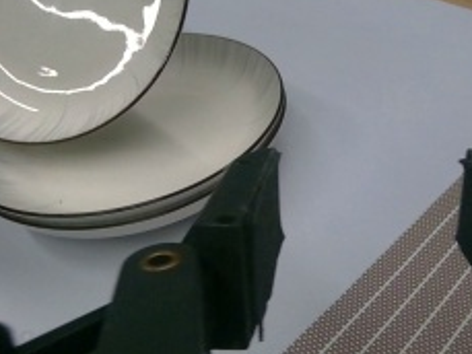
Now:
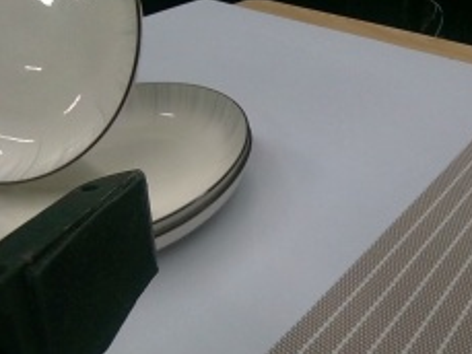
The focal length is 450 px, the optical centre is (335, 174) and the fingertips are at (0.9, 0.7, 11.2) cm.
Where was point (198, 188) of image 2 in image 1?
[233, 151]
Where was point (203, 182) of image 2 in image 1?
[233, 145]
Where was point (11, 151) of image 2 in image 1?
[39, 108]
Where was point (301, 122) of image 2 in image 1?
[337, 81]
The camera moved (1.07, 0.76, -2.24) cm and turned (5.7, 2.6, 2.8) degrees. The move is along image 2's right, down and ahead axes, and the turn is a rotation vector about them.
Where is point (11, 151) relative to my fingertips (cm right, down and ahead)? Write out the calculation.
Match in image 1: (39, 108)
Lens distortion: too large to triangulate
Depth by eye ≈ 27.1 cm
Right of the camera ≈ -19.7 cm
Down from the camera ≈ -1.4 cm
Offset = (right, down, depth) − fingertips = (-19.7, -1.4, 27.1) − (0.9, 0.7, 11.2) = (-20.6, -2.1, 15.9) cm
If I closed now, would that point be between the fingertips? no
